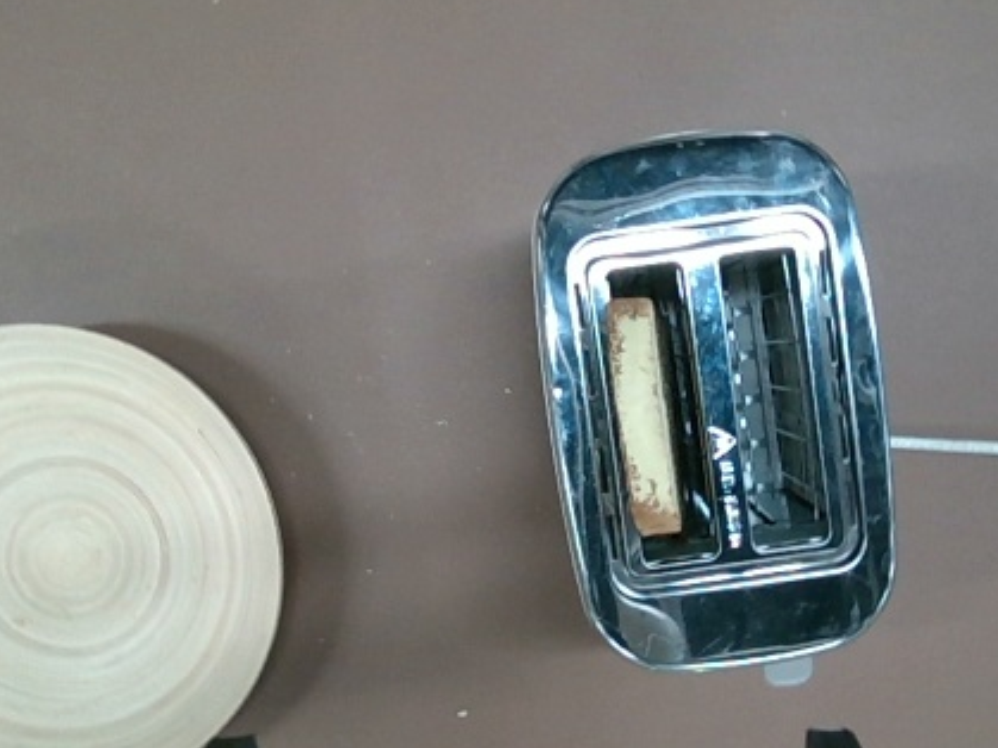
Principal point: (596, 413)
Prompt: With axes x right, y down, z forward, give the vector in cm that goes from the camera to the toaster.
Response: (4.6, -6.9, 41.8)

